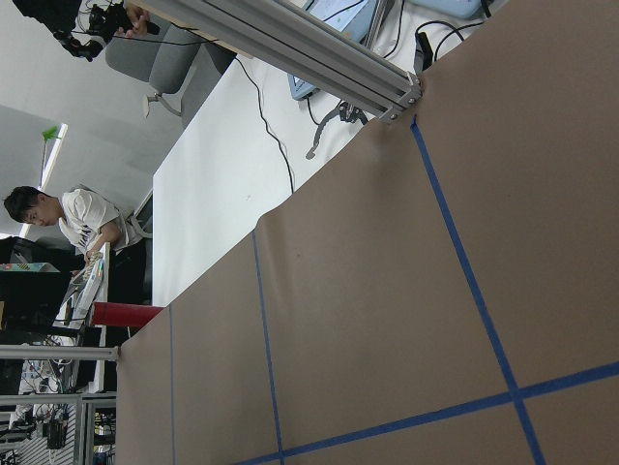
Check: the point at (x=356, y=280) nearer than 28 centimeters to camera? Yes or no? no
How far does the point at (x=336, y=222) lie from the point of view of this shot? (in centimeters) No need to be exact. ~68 centimeters
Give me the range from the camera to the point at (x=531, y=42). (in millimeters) ~479 millimeters
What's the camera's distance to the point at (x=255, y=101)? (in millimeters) ~1194 millimeters
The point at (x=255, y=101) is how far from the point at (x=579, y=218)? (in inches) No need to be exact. ~37 inches
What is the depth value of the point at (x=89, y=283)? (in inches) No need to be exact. ~83 inches
